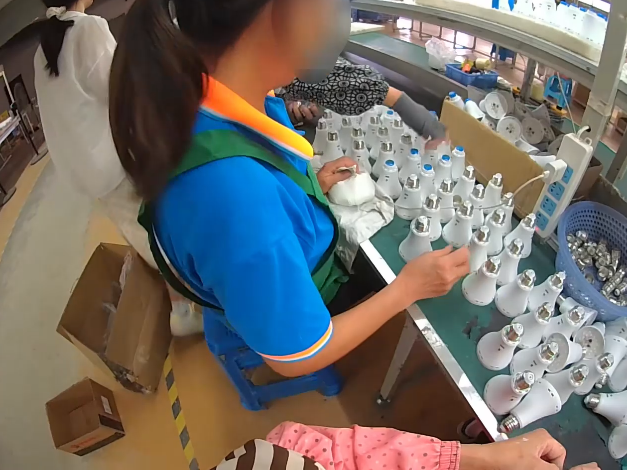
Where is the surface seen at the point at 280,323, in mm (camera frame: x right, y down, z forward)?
(-38, 98, 327)

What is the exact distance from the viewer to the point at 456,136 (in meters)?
0.71

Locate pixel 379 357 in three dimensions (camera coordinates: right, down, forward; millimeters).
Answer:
(239, 457, 1050)

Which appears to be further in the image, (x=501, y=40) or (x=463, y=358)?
(x=501, y=40)

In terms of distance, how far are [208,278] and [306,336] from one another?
0.437ft

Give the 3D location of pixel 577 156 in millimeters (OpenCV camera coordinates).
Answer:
(450, -136, 366)

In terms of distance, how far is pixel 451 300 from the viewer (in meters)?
0.48

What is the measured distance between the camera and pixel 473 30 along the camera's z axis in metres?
0.54

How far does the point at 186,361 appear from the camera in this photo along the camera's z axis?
1.22 metres

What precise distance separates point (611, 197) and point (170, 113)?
992mm

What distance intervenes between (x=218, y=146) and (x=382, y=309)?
31.6 cm

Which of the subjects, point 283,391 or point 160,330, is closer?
point 283,391

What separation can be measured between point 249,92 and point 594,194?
89.6 centimetres

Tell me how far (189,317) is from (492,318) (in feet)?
3.76

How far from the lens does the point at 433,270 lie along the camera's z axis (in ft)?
1.40

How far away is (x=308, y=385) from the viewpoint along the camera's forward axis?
95.0cm

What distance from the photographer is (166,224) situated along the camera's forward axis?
0.946 ft

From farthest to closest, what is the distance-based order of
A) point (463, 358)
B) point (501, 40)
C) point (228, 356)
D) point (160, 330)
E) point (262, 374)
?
point (160, 330), point (262, 374), point (228, 356), point (501, 40), point (463, 358)

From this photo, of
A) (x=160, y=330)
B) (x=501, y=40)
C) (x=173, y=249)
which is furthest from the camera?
(x=160, y=330)

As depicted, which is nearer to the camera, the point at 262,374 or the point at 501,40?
the point at 501,40

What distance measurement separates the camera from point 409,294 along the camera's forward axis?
0.44 m

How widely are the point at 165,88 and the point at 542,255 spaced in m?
0.70

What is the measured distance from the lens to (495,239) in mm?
521
